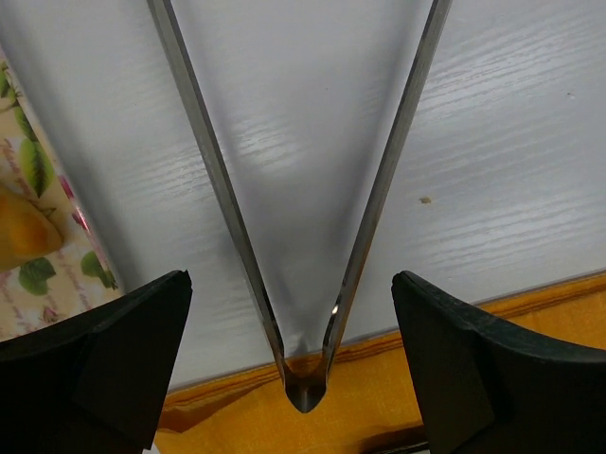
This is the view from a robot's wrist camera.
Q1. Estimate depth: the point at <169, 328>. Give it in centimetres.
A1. 12.6 cm

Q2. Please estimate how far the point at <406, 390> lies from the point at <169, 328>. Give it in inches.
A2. 4.9 in

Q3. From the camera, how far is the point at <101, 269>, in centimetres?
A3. 17.7 cm

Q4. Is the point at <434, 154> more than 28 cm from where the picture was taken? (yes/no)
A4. No

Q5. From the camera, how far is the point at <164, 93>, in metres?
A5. 0.156 m

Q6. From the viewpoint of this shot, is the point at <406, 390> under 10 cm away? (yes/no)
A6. No

